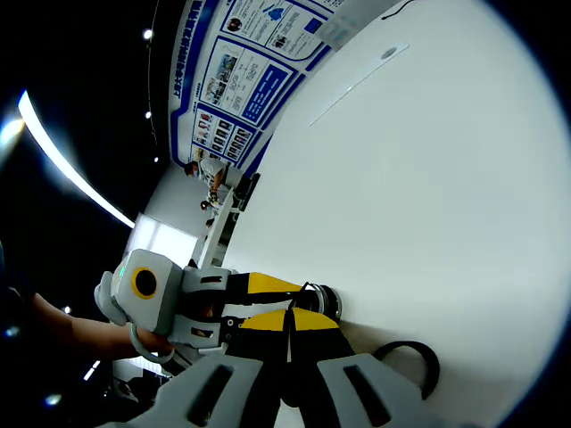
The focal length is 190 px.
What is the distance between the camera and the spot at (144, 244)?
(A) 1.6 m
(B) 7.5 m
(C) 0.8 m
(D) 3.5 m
D
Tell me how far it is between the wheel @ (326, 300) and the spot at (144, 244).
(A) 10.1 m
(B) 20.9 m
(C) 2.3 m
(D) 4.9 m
D
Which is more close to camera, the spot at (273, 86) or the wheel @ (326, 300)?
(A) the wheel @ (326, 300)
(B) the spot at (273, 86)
A
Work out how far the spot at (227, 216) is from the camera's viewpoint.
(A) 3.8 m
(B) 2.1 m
B
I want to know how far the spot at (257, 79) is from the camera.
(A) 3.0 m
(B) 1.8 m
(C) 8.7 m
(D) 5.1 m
B
